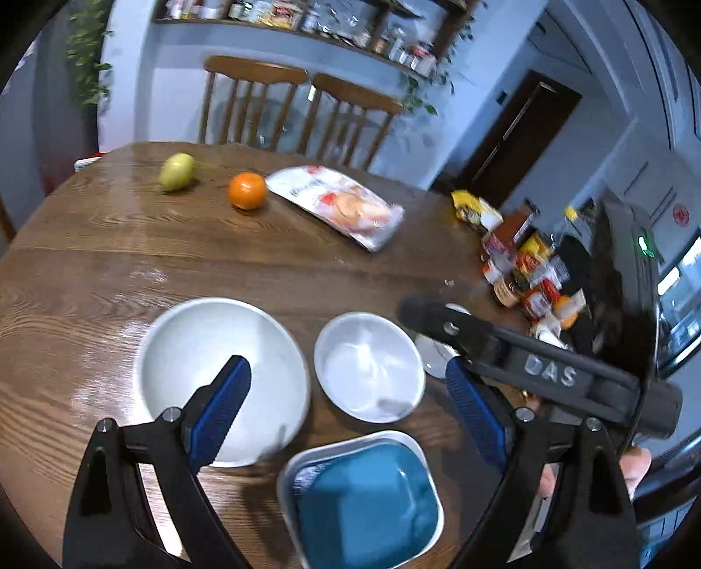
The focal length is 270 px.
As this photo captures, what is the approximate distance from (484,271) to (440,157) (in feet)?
4.028

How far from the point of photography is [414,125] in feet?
4.116

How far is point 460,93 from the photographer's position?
1.089 meters

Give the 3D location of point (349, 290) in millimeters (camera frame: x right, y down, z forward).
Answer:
(-2, 6, 357)

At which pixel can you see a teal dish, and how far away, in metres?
[373, 504], 0.182 metres

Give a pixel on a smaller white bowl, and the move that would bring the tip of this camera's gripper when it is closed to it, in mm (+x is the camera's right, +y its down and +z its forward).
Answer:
[368,368], offset (19, 56, 158)

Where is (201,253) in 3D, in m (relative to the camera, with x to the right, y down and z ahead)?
(-0.188, -0.041, 0.297)

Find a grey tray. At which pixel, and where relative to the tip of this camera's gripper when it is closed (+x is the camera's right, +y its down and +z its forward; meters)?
(289, 473), offset (-0.050, 0.119, 0.047)

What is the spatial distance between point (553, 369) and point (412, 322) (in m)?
0.080

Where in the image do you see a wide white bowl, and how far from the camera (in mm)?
(210, 368), 223 mm

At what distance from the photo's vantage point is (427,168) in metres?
1.511

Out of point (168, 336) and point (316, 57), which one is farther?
point (316, 57)

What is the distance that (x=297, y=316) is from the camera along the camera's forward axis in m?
0.301

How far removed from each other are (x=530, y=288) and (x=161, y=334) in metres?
0.642

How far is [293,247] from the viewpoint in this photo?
366 mm

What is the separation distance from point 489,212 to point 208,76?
1103 millimetres

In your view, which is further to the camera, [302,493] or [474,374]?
[302,493]

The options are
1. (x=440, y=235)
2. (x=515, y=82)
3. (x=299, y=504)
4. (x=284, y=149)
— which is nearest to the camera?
(x=299, y=504)

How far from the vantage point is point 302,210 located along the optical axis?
0.424 m

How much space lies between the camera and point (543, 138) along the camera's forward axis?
2.117 meters

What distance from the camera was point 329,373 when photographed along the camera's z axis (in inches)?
10.49
